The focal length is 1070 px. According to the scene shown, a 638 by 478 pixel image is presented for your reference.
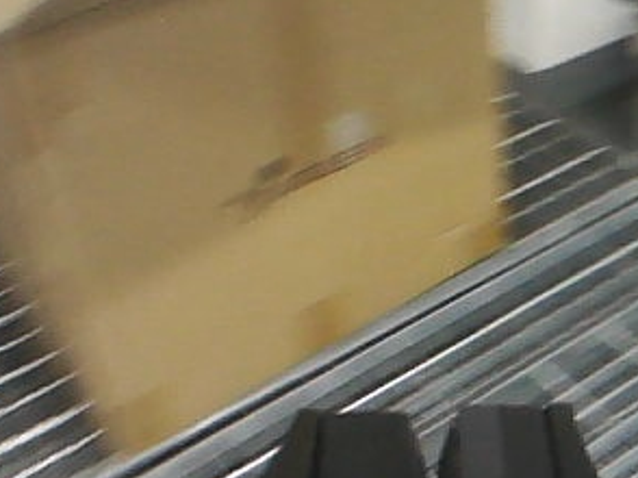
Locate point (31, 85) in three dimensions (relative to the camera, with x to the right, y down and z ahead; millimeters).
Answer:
(-219, -118, 851)

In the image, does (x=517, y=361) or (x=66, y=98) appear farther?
(x=517, y=361)

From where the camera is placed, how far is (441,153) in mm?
1124

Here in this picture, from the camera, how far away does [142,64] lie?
35.07 inches

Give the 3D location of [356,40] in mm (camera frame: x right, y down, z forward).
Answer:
(35, -185, 996)

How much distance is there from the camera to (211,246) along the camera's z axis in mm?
1013

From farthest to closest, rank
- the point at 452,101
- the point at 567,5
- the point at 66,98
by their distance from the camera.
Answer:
the point at 567,5
the point at 452,101
the point at 66,98

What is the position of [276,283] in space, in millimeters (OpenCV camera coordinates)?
(-41, 44, 1077)

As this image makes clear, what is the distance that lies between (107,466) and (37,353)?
20.1 centimetres

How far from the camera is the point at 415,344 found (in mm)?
1198

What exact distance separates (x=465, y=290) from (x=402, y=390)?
14.0 cm

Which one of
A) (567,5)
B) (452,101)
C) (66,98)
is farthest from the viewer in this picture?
(567,5)

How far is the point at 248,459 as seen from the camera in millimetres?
1104

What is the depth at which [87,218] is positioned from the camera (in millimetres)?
931

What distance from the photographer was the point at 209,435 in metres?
1.105

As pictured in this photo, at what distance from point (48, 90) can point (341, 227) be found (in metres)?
0.343

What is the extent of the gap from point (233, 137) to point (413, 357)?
36.6 cm

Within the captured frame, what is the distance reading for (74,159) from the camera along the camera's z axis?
0.899 m

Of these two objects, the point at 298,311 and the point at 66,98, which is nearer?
the point at 66,98

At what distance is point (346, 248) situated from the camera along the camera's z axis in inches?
43.63

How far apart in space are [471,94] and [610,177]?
0.339m

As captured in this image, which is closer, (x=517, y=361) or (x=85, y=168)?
(x=85, y=168)

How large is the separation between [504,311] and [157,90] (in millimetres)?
526
